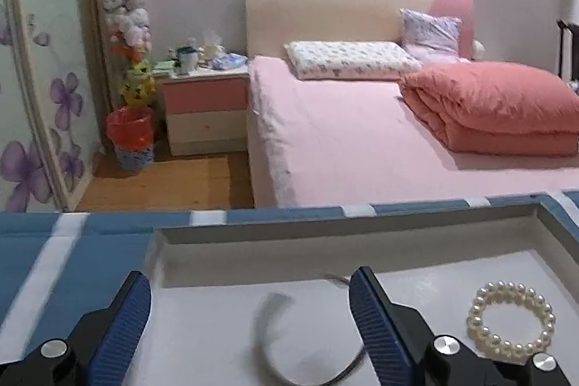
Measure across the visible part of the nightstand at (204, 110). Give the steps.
Actual size ≈ 45.4 cm
Edge pixels: (202, 68), (208, 153)
Size in the image = √((208 - 202)² + (153 - 68)²) = 85 px
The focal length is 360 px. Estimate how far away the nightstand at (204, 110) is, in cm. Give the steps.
Distance = focal length × actual size / size in the image = 360 × 45.4 / 85 = 192.3 cm
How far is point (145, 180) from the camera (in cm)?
177.3
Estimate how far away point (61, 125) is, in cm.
147.8
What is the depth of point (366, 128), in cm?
117.3
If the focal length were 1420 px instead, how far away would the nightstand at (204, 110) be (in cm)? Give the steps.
Distance = focal length × actual size / size in the image = 1420 × 45.4 / 85 = 758.4 cm
